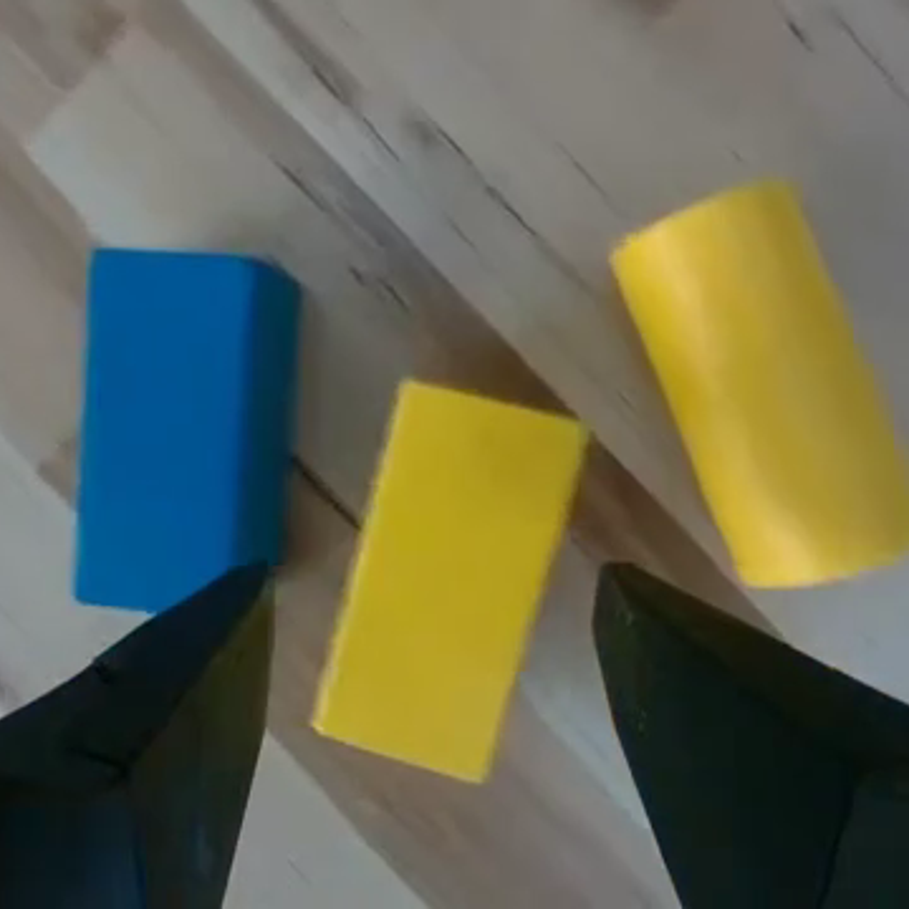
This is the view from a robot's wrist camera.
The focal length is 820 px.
the yellow block near x=483, y=455 maximum length = 2.3 inches
breadth of the yellow block near x=483, y=455 = 1.1 inches
length (the yellow cylinder near x=799, y=455) = 2.3 inches
the blue block near x=193, y=311 camera range = 5.1 inches
straight-line distance the yellow block near x=483, y=455 to the blue block near x=193, y=311 = 2.0 inches
